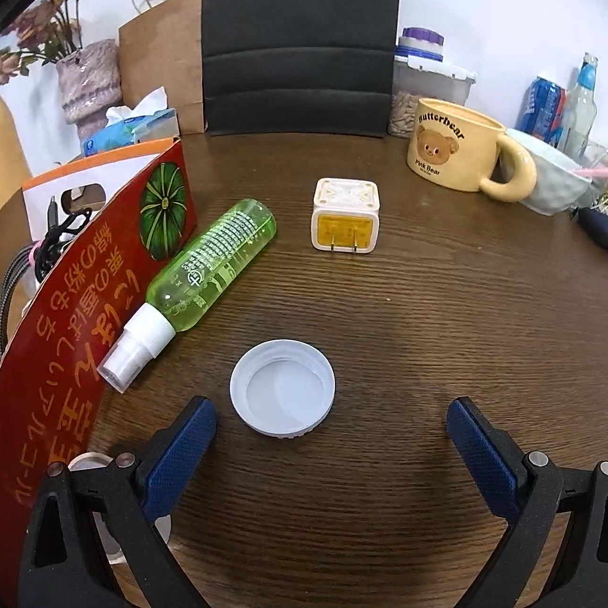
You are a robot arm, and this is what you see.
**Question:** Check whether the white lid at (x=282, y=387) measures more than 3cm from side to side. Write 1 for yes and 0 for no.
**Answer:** 1

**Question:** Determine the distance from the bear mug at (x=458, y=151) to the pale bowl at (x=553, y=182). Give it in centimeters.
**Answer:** 10.6cm

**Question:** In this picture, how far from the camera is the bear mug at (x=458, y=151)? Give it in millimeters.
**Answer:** 219mm

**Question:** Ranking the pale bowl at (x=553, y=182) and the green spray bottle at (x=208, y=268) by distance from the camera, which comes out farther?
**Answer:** the pale bowl

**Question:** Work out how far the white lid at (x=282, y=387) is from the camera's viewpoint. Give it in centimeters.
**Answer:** 11.8cm

